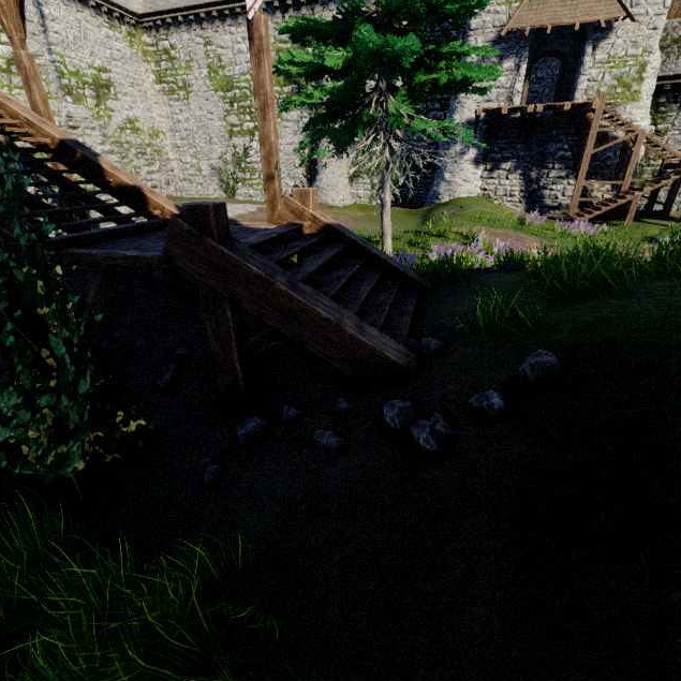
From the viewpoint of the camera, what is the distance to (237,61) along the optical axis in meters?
26.6

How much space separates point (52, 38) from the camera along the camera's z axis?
21644 millimetres

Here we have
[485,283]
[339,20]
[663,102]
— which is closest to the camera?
[485,283]

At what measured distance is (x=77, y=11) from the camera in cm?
2290

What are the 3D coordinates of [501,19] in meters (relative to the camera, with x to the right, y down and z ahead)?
(9.04, -18.09, 19.42)

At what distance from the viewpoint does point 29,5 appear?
13.6 meters

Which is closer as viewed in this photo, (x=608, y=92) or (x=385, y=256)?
(x=385, y=256)

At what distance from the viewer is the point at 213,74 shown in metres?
27.4

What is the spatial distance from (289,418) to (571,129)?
26.0m

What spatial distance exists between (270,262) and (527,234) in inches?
554

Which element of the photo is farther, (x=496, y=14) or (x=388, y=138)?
(x=496, y=14)

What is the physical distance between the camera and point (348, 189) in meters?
28.2

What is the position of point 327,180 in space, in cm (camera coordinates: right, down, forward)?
(-107, -1276, 2742)

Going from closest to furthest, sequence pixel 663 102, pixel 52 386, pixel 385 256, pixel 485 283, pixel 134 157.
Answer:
1. pixel 52 386
2. pixel 485 283
3. pixel 385 256
4. pixel 663 102
5. pixel 134 157

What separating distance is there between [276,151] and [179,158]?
3004 centimetres

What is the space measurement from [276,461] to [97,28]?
35.4 m

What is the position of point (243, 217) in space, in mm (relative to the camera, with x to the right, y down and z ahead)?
(-6321, -8029, 22336)

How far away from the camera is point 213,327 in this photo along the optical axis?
428 centimetres

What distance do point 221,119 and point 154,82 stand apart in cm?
643

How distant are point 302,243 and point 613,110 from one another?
22.8 metres

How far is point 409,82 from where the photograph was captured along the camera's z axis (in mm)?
8500

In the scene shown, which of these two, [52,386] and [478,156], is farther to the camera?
[478,156]

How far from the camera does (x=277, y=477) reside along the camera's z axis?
3.15 metres
